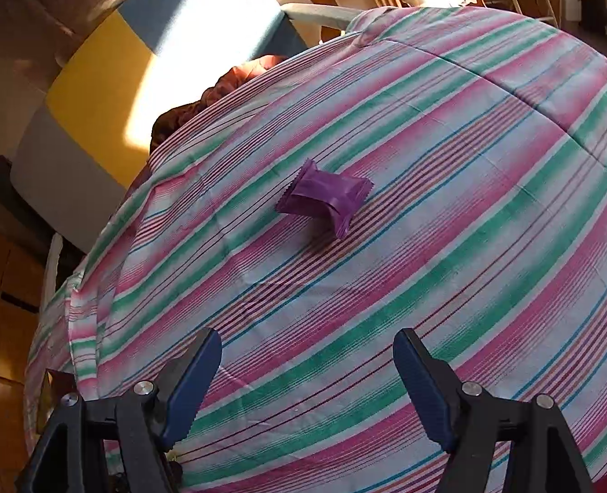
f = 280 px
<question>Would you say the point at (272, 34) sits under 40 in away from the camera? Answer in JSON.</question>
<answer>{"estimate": true}</answer>
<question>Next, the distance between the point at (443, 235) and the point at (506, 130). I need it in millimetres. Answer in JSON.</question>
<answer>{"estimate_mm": 128}</answer>
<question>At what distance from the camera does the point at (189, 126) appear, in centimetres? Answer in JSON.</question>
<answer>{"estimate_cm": 35.8}</answer>
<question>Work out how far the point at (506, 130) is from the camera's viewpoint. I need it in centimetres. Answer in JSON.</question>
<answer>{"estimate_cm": 18.5}</answer>
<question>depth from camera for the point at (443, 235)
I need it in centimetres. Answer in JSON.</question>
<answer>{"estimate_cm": 17.8}</answer>
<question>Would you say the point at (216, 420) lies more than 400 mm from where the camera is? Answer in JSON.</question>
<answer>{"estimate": false}</answer>
